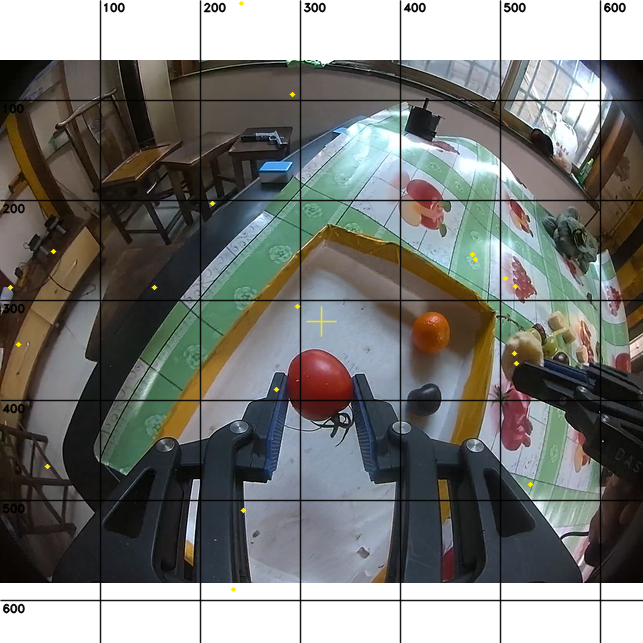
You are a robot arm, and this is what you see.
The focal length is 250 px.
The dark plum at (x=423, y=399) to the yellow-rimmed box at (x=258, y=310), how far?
Approx. 14.7 cm.

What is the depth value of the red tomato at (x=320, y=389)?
Approx. 10.5 cm.

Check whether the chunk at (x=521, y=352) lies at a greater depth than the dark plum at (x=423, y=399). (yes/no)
No.

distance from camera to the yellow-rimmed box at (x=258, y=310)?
Approx. 18.6 cm.

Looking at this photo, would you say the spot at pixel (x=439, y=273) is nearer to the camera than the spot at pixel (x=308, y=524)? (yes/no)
No.

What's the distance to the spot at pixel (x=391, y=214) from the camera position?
Approx. 27.0 cm.

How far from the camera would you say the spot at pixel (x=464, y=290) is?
Approx. 19.7 cm.

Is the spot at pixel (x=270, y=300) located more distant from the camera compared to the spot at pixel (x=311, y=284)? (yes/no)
No.

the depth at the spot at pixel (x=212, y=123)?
Approx. 109.7 cm.

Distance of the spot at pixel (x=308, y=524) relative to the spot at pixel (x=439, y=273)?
Approx. 23.6 cm.

